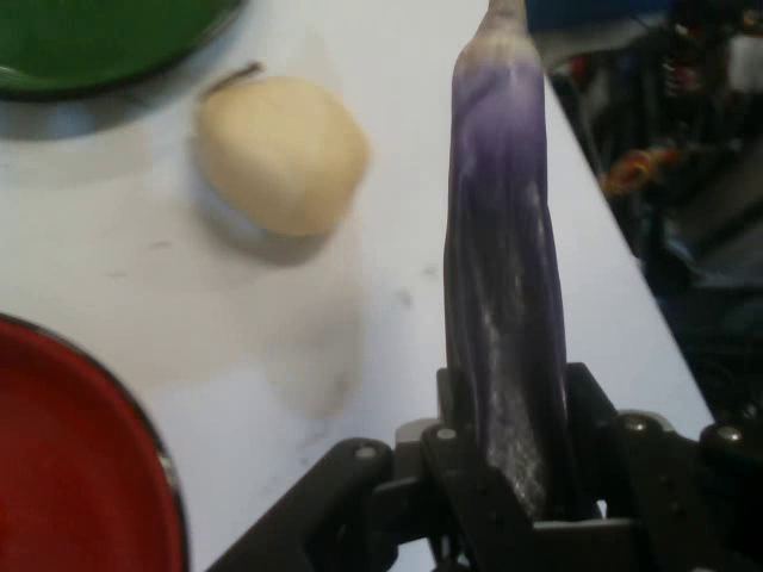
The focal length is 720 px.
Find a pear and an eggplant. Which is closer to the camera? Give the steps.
Pear: pixel (281, 151), depth ≈ 34.3 cm
Eggplant: pixel (508, 286), depth ≈ 17.4 cm
Compare the depths: 17.4 < 34.3
Closer: eggplant
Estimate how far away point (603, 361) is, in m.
0.381
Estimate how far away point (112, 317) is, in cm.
36.0
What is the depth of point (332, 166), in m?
0.352
